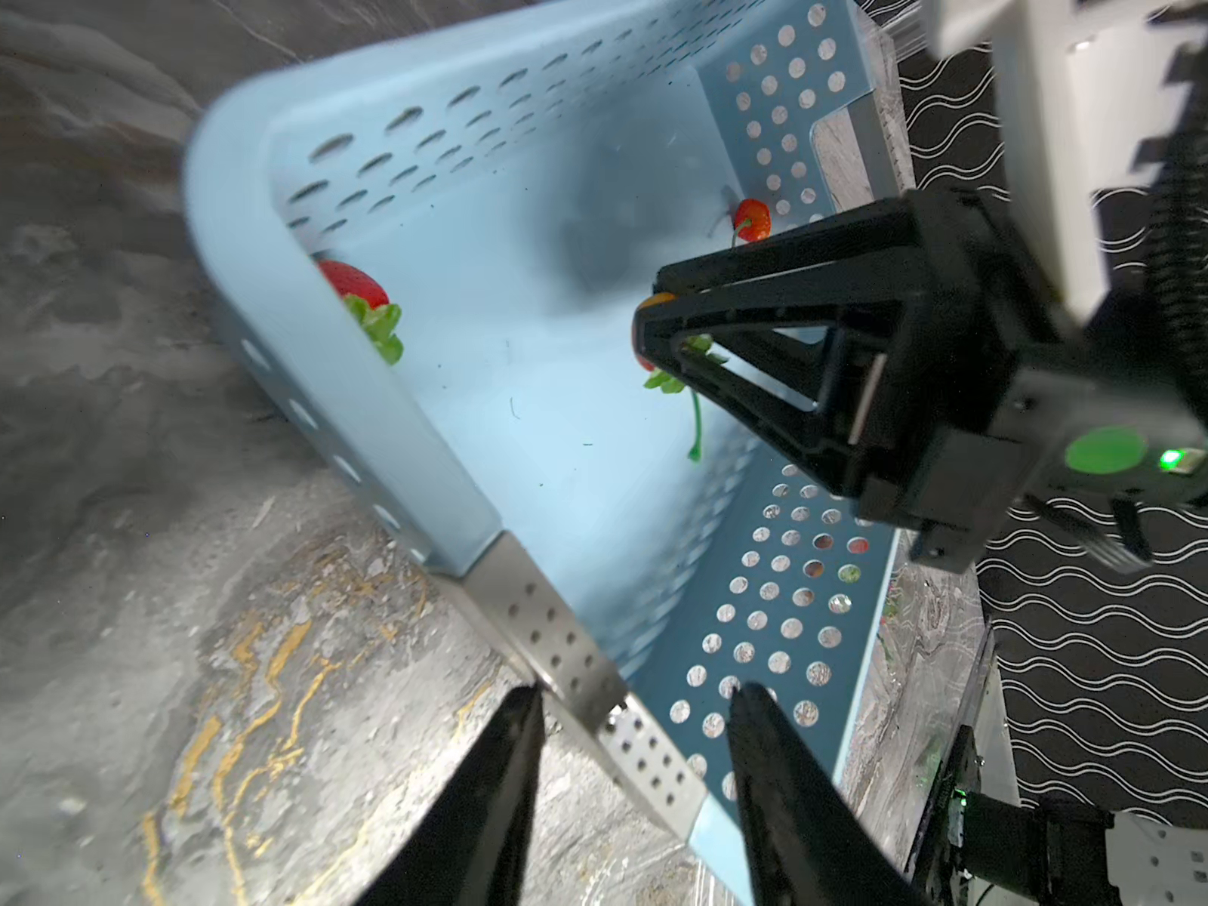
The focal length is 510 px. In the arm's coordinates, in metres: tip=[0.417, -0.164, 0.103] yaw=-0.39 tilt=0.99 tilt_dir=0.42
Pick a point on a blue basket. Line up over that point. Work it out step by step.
Blue basket: pixel (337, 393)
Where the gripper would land: (580, 696)
Gap right in the picture ≈ -0.052 m
Gap up in the picture ≈ 0.052 m
Picture right, in the arm's axes = (cos(yaw), sin(yaw)) = (cos(-0.39), sin(-0.39)) = (0.925, -0.380)
Picture up, in the arm's axes = (-sin(yaw), cos(yaw)) = (0.380, 0.925)
Move = gap right × picture right + gap up × picture up = -0.052 × (0.925, -0.380) + 0.052 × (0.380, 0.925) = (-0.028, 0.068) m
New position = tip + move = (0.417, -0.164) + (-0.028, 0.068) = (0.389, -0.096) m
Distance to move = √((-0.028)² + 0.068²) = 0.074 m
Already lined up (within 0.02 m)? 0.074 ≥ 0.02, so no
